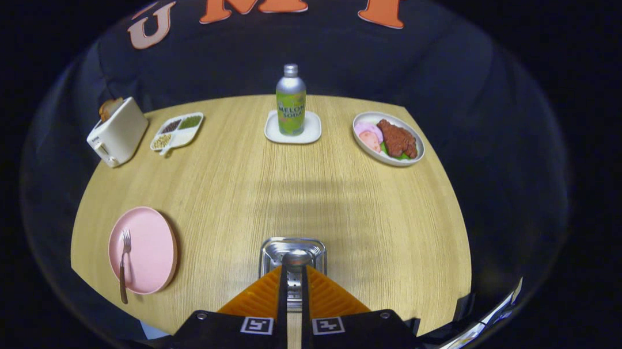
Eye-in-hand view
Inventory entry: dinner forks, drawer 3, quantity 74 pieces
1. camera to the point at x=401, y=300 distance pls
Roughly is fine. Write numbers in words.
Two hundred twenty-one millimetres
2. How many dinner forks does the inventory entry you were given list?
74 pieces
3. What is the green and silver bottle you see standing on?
It is standing on a small white dish.
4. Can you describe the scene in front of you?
I'm looking down at a light wooden table with a white toaster, a divided dish, a green and silver bottle, a bowl of food and a pink plate with a fork. My orange-tipped gripper is at the bottom of the view, by a shiny metal item. The background is dark, with some large letters at the top.
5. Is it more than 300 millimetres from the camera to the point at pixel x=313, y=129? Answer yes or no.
Yes
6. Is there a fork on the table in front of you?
Yes, there is a fork on the table, lying on a plate.
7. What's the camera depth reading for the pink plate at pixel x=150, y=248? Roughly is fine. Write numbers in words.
Two hundred twenty-nine millimetres
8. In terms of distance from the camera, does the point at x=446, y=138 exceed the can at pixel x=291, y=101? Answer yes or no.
Yes
